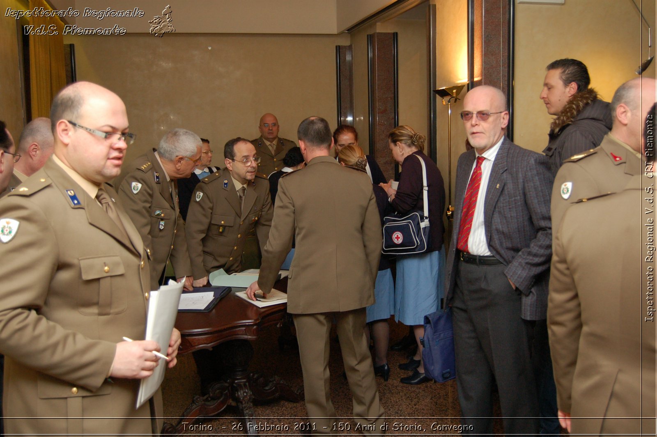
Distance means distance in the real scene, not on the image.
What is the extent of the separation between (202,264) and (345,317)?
116 cm

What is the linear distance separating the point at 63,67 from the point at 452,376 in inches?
262

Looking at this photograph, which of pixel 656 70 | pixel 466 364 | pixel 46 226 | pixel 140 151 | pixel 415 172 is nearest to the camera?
pixel 46 226

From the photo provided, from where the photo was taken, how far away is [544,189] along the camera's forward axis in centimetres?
234

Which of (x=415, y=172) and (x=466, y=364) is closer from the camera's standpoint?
(x=466, y=364)

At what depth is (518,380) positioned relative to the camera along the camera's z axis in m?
2.39

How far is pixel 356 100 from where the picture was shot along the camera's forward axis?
7.69 meters

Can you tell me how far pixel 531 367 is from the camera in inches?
95.3

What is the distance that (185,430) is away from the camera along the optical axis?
3068mm

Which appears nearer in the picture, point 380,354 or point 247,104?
point 380,354

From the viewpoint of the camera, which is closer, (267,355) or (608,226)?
(608,226)

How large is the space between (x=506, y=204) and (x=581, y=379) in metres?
1.06

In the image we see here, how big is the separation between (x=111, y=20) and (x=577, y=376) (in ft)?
26.0

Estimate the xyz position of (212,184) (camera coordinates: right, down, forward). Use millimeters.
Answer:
(-837, -245, 3570)

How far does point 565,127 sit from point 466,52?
2.13 metres

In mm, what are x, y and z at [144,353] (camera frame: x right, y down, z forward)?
(-530, 387, 1419)

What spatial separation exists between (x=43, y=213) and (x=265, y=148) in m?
6.06

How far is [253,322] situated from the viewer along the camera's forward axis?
8.59 feet

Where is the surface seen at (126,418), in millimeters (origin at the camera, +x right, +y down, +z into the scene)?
(-604, 599, 1476)

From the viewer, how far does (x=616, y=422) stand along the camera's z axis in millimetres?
1412

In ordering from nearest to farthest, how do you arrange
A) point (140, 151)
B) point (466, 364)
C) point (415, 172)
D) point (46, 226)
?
point (46, 226) < point (466, 364) < point (415, 172) < point (140, 151)

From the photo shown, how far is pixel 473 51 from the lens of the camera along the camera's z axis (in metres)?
4.47

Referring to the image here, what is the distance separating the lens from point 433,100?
5.29 meters
